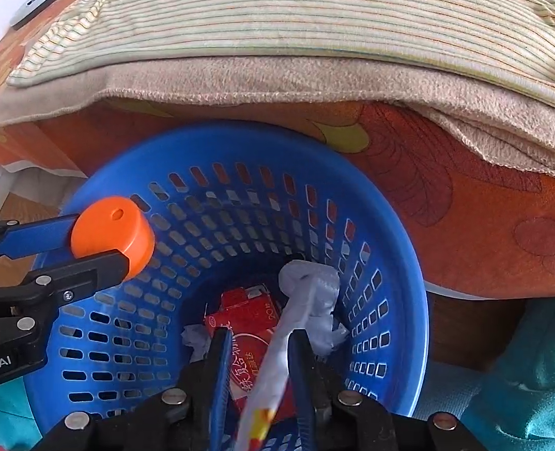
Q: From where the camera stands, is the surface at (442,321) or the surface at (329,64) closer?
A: The surface at (329,64).
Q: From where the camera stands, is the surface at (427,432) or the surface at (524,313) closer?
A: The surface at (427,432).
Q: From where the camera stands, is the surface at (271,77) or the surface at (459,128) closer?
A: The surface at (459,128).
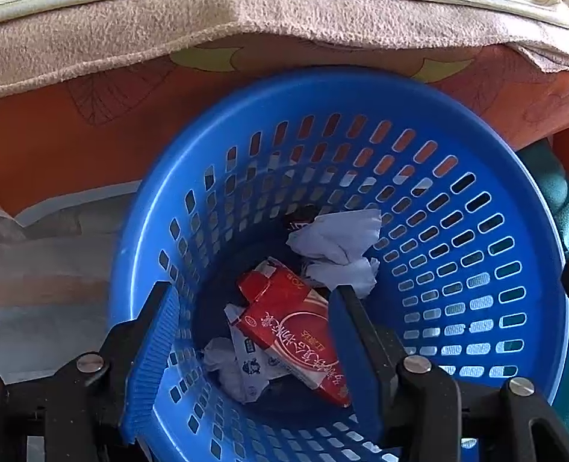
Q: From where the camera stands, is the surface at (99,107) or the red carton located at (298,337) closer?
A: The surface at (99,107).
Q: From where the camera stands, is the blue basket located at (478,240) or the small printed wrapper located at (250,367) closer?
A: The blue basket.
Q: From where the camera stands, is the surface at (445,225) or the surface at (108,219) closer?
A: The surface at (445,225).
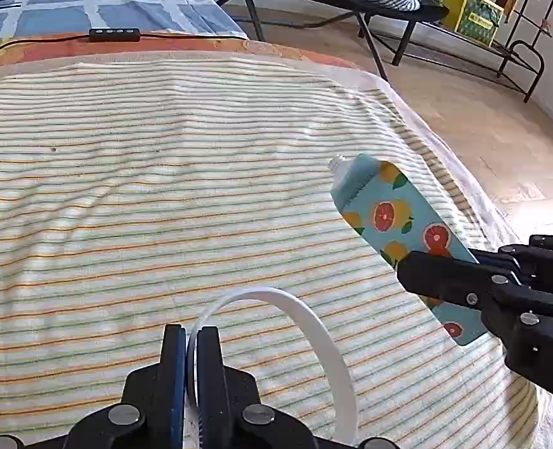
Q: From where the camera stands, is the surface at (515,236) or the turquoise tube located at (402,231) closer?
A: The turquoise tube located at (402,231).
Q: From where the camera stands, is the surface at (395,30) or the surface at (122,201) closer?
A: The surface at (122,201).
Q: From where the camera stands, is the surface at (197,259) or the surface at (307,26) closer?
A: The surface at (197,259).
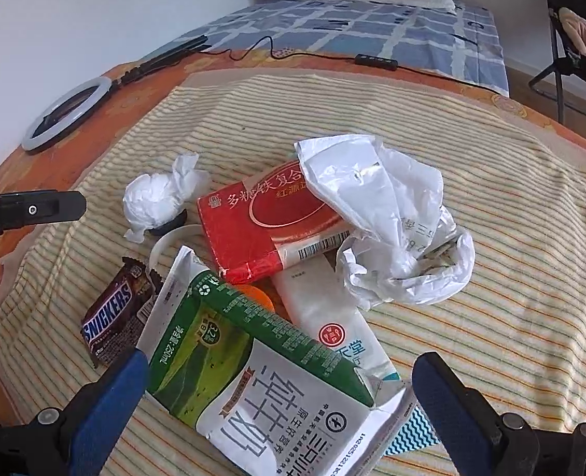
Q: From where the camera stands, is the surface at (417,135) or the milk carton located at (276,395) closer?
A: The milk carton located at (276,395).
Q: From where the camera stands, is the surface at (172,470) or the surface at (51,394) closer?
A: The surface at (172,470).
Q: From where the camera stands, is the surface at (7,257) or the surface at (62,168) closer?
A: The surface at (7,257).
